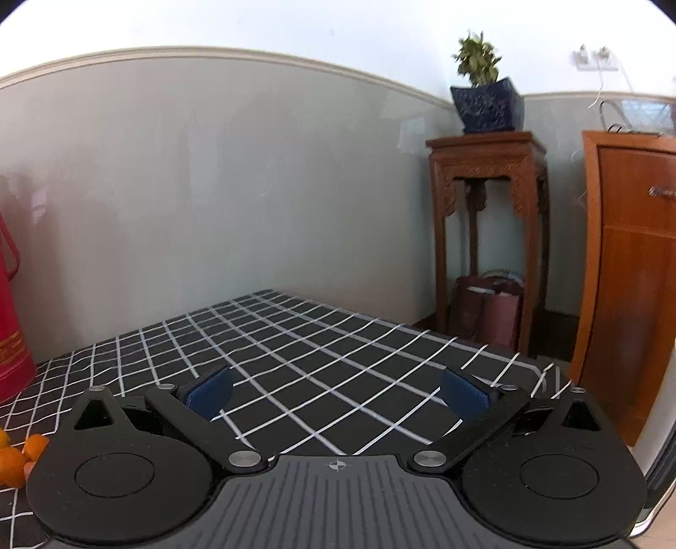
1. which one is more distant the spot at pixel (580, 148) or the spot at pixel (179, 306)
The spot at pixel (580, 148)
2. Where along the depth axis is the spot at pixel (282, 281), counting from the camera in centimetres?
67.9 cm
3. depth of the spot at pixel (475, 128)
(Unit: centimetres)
73.4 cm
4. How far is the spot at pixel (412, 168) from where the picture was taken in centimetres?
92.2 cm
